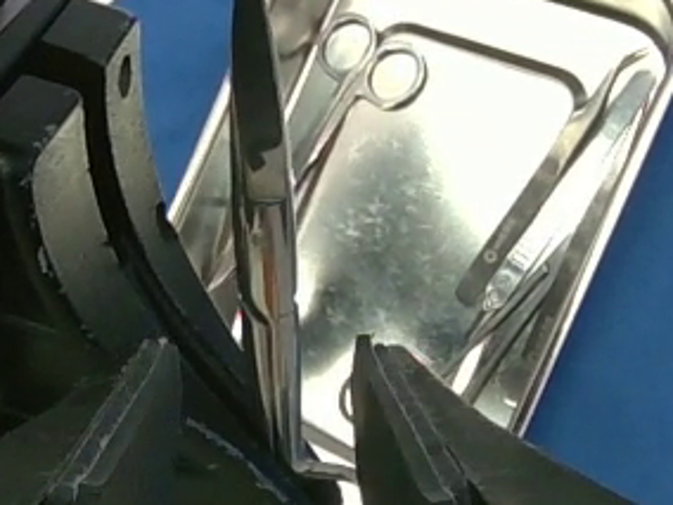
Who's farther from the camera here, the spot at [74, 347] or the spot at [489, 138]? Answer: spot at [489, 138]
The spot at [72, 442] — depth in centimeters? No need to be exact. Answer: 10
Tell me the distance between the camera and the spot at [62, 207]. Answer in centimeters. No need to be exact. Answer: 14
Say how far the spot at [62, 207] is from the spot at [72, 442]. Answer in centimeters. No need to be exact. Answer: 5
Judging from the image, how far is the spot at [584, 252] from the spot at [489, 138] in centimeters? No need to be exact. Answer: 6
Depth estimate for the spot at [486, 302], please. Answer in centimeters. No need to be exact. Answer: 36
